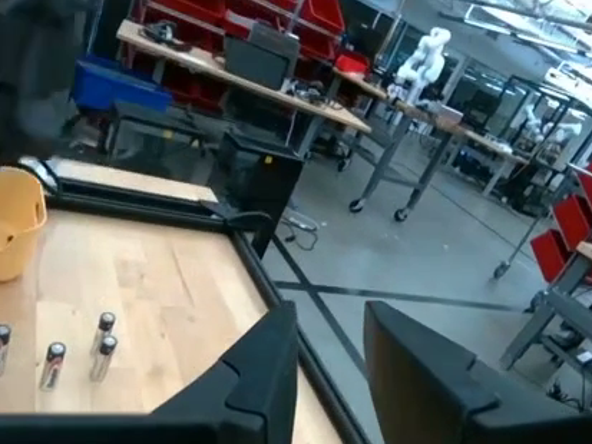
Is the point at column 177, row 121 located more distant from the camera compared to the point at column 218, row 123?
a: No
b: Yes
a
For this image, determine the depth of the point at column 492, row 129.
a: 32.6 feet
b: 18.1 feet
b
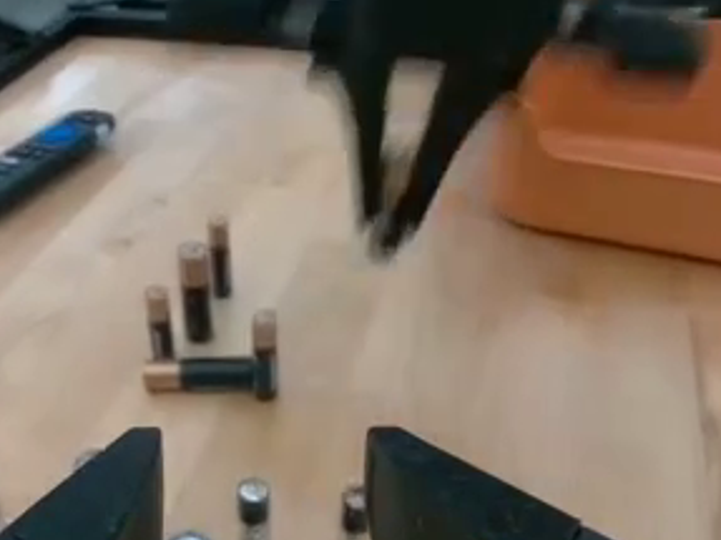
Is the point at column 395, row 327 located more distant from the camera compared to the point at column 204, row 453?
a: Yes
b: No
a
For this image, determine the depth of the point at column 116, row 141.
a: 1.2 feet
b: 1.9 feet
b
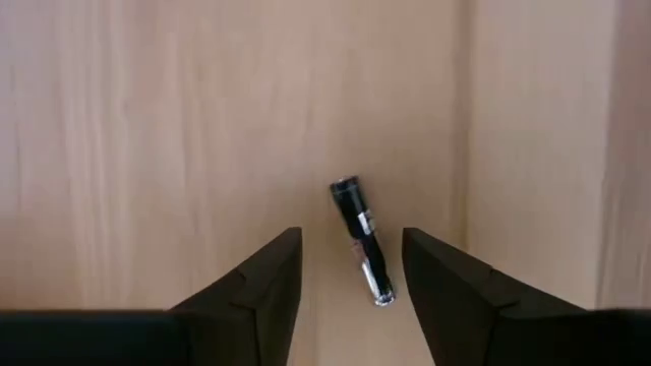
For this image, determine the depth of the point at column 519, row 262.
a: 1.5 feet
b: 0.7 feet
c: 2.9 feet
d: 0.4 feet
d
